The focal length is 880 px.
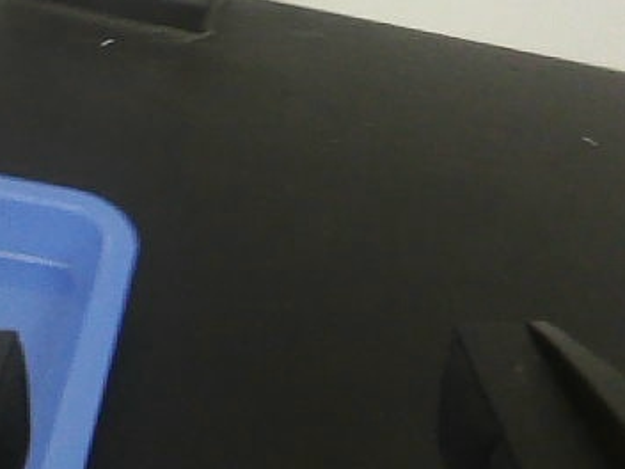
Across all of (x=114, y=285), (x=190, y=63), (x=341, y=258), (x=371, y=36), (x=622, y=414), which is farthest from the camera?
(x=371, y=36)

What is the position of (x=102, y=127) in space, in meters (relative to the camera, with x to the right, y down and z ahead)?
(-0.126, -0.064, 0.520)

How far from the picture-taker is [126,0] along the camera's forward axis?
0.62m

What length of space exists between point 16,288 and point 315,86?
28.5cm

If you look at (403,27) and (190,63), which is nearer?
(190,63)

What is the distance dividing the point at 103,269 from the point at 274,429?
10.0cm

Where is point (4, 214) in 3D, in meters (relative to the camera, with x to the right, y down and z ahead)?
(-0.144, -0.009, 0.404)

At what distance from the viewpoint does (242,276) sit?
44.9 centimetres

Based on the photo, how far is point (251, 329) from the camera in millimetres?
423

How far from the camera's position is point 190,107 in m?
0.56

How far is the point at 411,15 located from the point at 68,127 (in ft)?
1.06

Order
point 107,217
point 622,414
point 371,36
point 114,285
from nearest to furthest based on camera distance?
point 622,414 → point 114,285 → point 107,217 → point 371,36

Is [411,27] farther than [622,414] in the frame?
Yes

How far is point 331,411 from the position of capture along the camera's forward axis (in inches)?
15.66

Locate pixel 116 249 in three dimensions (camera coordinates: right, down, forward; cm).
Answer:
(-8.9, 0.7, 39.7)

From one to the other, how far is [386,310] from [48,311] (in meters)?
0.17

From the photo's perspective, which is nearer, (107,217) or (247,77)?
(107,217)

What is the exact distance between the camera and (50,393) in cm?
35.9

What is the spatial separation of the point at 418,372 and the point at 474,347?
1.073 feet

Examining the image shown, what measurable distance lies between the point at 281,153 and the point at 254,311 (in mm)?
139

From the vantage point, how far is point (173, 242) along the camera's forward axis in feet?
1.50

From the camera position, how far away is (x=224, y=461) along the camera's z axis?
0.36 metres

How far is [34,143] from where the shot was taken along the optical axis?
493 millimetres
